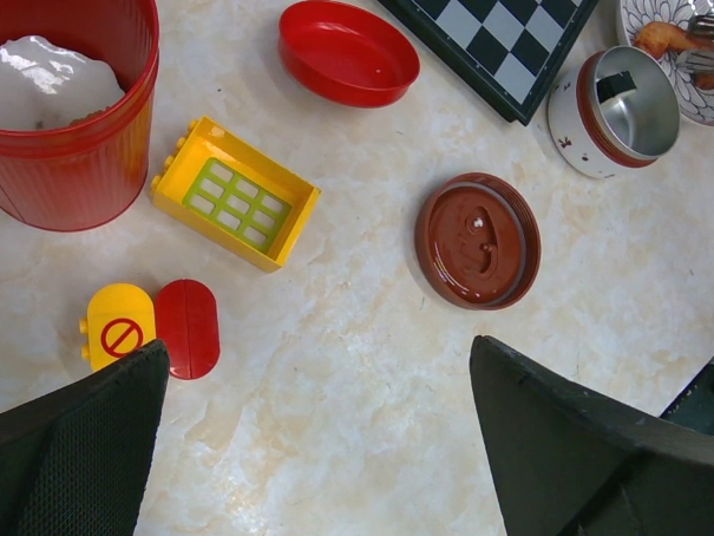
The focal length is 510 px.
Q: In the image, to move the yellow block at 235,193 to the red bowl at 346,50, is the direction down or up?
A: Up.
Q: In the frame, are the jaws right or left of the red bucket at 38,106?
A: Right.
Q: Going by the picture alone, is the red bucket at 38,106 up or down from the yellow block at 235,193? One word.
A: Up.
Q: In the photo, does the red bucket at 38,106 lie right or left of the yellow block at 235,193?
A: Left.
